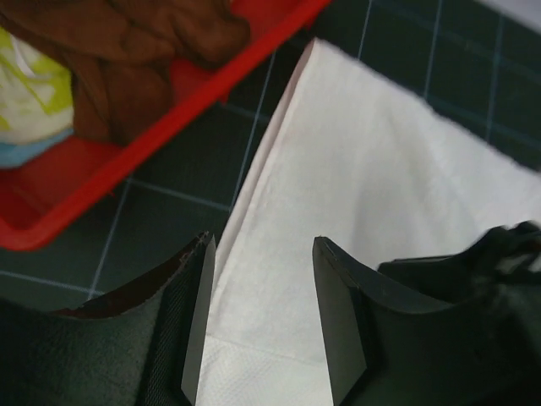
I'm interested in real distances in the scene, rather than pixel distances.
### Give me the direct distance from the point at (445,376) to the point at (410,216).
about 38.2 cm

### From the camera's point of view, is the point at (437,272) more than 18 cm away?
yes

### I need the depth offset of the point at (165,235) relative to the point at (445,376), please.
about 27.5 cm

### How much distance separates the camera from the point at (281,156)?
about 36.5 cm

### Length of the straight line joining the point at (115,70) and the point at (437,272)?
about 31.1 cm

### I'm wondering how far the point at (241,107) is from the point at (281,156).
about 7.0 cm

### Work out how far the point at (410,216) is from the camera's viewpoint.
about 40.2 cm

